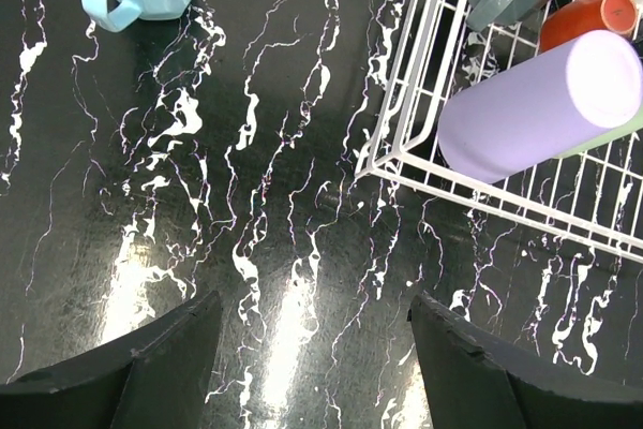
(1) If the light blue cup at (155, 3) were nudged away from the picture's centre line, which way would it travel, right or left?
Solution: left
(2) If the orange mug gets towed away from the middle of the image, which side goes first, right or left?
Solution: right
(3) Putting the light blue cup and the orange mug in a lunchbox without changing their sideways order in the image, on which side does the light blue cup end up: right or left?
Solution: left
